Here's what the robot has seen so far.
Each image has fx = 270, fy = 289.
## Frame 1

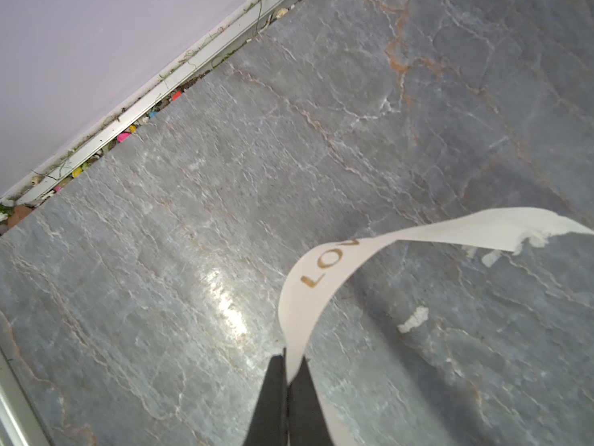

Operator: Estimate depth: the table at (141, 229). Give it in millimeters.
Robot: 156
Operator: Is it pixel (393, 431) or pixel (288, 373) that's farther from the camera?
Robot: pixel (393, 431)
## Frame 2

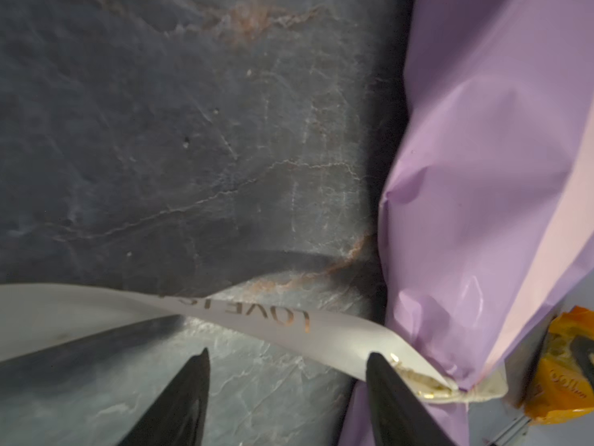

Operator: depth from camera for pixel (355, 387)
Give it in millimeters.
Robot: 187
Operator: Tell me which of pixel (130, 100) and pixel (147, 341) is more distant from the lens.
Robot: pixel (147, 341)
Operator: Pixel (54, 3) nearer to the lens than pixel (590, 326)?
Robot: Yes.
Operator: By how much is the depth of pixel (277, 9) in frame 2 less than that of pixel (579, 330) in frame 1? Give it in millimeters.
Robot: 43
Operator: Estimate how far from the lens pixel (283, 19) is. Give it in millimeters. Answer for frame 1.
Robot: 145
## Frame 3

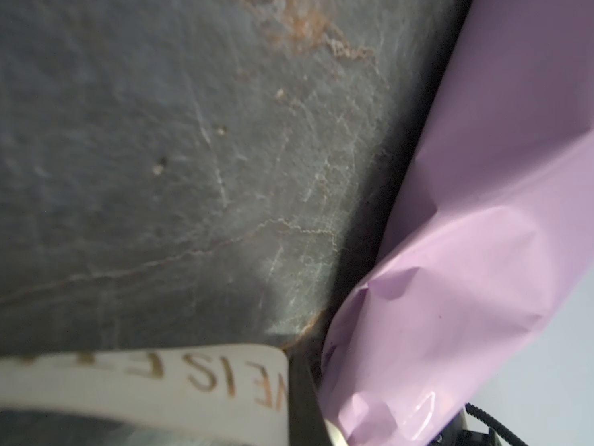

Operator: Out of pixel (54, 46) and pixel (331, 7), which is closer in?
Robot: pixel (54, 46)
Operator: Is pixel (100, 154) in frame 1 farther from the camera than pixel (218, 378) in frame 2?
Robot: Yes.
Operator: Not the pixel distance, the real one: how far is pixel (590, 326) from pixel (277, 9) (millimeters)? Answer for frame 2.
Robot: 662
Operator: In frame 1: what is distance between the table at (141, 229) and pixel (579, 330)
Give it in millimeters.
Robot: 234
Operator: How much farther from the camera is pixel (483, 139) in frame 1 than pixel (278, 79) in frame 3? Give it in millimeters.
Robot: 76
